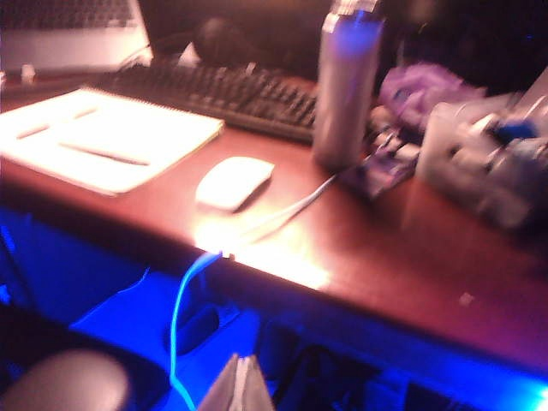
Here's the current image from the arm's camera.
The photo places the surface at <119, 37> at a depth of 0.85 meters.
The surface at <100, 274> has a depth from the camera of 1.26 meters.
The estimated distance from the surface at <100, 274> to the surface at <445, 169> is 1.15 meters.
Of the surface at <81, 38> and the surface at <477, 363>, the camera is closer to the surface at <477, 363>.
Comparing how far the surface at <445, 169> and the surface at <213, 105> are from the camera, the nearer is the surface at <445, 169>.
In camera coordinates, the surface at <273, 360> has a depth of 1.09 meters.
